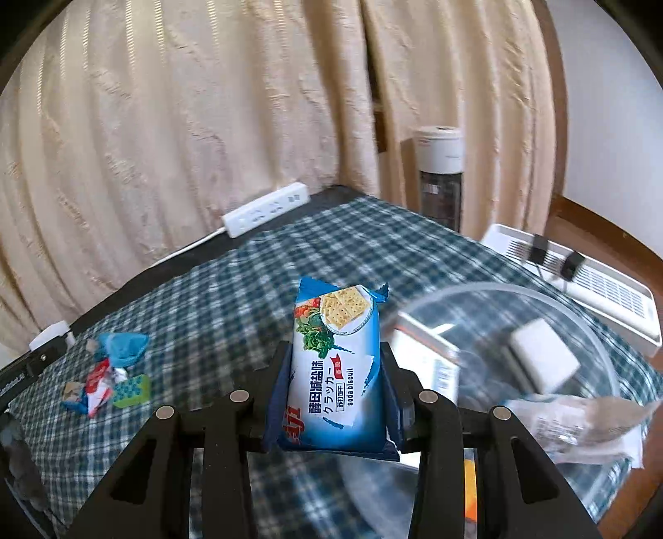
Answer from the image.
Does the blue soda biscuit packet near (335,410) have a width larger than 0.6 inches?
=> yes
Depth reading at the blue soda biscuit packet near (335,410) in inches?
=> 4
